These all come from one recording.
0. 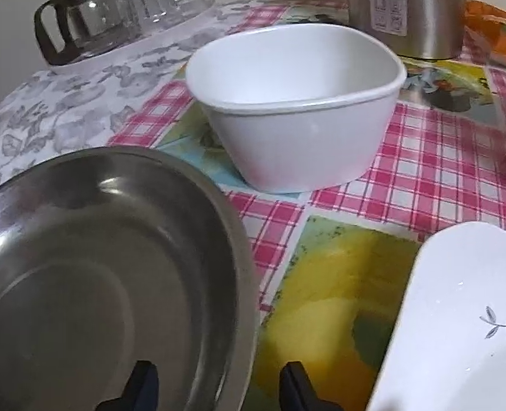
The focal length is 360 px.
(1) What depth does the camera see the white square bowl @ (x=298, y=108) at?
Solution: about 5.6 inches
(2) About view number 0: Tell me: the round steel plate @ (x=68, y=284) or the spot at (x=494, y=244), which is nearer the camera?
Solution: the spot at (x=494, y=244)
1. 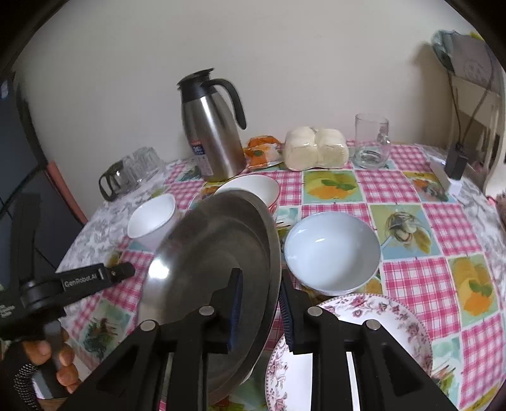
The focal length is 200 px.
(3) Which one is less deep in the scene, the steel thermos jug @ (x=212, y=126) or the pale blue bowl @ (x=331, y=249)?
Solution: the pale blue bowl
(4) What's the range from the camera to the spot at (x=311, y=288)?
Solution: about 7.1 inches
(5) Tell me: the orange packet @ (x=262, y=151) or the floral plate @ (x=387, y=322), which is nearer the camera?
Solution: the floral plate
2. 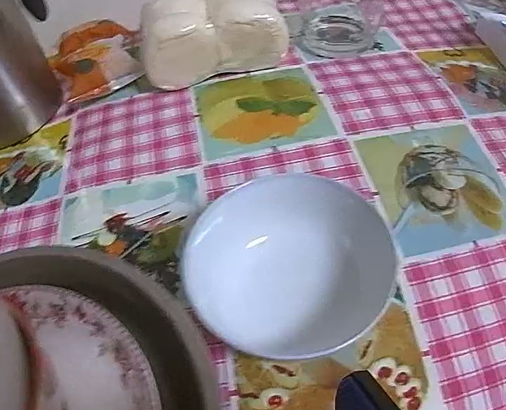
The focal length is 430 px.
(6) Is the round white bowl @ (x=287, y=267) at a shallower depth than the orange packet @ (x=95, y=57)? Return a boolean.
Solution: true
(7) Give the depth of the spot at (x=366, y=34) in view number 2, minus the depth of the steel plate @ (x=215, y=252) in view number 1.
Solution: 9.5 inches
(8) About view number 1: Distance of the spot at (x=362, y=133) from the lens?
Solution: about 13.7 inches
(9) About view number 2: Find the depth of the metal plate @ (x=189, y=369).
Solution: about 7.1 inches
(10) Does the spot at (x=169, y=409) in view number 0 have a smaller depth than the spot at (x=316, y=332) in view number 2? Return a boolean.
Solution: true
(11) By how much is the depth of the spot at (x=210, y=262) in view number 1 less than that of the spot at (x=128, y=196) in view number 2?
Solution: 6.0 inches
